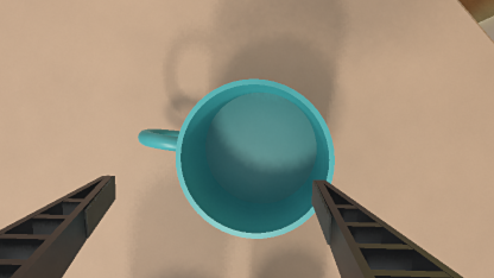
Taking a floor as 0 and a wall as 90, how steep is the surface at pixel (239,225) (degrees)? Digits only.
88
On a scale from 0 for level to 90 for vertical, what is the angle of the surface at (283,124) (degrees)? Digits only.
0
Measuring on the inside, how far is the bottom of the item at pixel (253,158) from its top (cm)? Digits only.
7
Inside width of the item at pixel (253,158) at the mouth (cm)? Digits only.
9
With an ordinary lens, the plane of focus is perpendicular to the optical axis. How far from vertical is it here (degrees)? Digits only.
84
